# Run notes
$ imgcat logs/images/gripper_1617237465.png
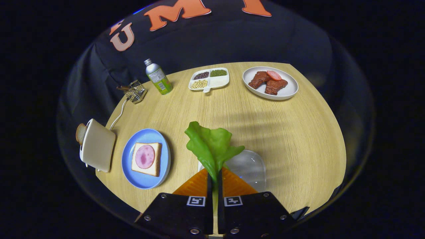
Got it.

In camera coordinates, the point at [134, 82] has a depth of 41.5 cm.
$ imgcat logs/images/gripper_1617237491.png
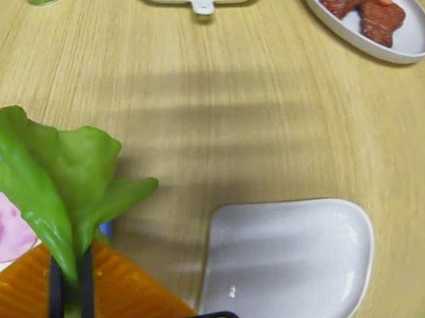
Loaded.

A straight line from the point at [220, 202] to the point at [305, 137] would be 9.8 cm long.
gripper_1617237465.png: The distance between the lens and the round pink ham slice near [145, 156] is 22.8 cm.
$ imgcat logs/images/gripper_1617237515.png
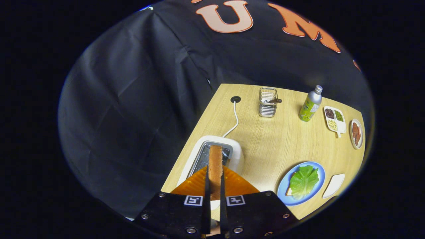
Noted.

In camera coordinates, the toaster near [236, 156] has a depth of 22.6 cm.
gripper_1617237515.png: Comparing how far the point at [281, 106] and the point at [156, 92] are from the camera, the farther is the point at [156, 92].
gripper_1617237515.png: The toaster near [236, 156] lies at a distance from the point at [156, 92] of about 68.4 cm.
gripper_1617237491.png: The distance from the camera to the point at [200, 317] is 8.5 cm.
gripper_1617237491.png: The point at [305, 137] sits 27.4 cm from the camera.
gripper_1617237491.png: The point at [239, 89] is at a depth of 28.8 cm.
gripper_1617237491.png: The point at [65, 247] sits 11.9 cm from the camera.
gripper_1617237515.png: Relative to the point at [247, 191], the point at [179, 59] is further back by 56.6 cm.
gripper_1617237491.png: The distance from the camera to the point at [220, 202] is 24.7 cm.
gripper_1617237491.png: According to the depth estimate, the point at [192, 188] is 25.0 cm from the camera.
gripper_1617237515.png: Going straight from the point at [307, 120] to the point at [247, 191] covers 46.1 cm.
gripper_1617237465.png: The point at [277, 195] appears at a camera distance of 14.6 cm.
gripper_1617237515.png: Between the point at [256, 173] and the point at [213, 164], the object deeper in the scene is the point at [256, 173].
